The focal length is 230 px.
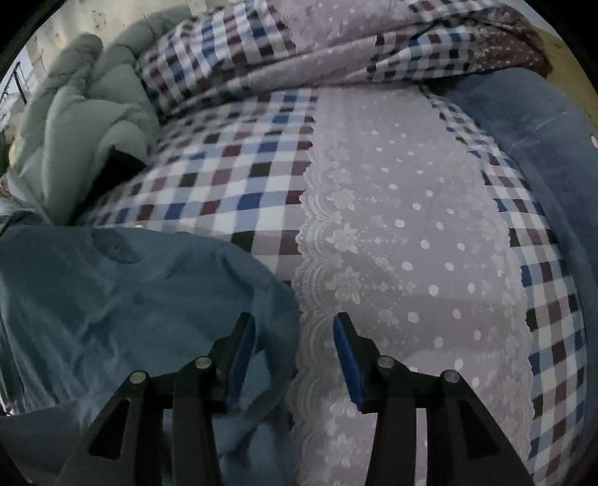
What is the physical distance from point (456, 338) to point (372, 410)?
0.13m

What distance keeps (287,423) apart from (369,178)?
23.9 centimetres

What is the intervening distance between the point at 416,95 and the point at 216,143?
42.0 centimetres

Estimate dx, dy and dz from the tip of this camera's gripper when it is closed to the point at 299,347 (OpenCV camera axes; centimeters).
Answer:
(0.2, 2.7, 3.0)

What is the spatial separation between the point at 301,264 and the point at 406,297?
8.9 cm

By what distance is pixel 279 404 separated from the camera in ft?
0.43

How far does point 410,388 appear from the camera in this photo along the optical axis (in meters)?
0.06

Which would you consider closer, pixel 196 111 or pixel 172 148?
pixel 172 148

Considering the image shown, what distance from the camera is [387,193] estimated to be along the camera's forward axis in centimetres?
21.6

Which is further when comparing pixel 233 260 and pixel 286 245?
pixel 286 245

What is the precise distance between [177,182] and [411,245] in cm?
28.5

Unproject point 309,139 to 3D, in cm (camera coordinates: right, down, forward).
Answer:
(1.9, -15.7, 27.3)

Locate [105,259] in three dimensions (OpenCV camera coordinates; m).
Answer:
(-0.193, 0.000, 0.177)

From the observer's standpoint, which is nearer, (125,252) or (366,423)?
(366,423)

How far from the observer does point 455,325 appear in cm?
15.1

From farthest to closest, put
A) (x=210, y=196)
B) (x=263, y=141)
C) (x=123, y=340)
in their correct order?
(x=263, y=141) > (x=210, y=196) > (x=123, y=340)

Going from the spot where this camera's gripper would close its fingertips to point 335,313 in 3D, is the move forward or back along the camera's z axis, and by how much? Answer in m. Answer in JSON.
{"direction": "forward", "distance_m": 0.037}

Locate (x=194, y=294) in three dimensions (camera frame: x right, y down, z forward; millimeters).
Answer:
(-79, 27, 167)

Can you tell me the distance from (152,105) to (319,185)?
18.13 inches

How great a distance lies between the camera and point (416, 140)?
267 mm

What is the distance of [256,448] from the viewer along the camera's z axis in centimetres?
11.4

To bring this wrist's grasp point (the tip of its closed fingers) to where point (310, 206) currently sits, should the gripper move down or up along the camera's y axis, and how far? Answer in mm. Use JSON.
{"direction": "up", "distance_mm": 86}

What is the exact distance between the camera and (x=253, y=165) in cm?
25.6

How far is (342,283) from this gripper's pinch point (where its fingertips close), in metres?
0.06

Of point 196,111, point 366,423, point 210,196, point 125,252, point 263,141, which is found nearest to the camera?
point 366,423

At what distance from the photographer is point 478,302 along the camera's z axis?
0.15 m

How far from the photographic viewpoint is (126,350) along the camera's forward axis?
0.15m
